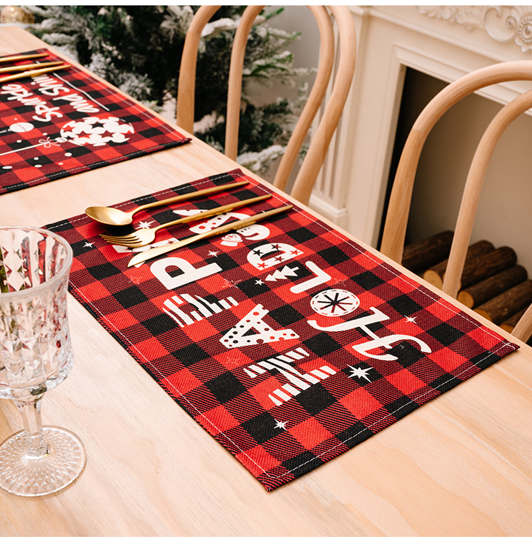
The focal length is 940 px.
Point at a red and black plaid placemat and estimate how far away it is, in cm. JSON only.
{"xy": [277, 332], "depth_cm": 98.5}
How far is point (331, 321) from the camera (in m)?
1.00
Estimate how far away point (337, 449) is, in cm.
87.7
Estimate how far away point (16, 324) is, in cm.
77.7
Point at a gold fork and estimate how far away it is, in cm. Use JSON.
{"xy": [151, 233], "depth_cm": 110.8}
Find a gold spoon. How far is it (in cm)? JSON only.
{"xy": [128, 215], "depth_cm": 112.6}
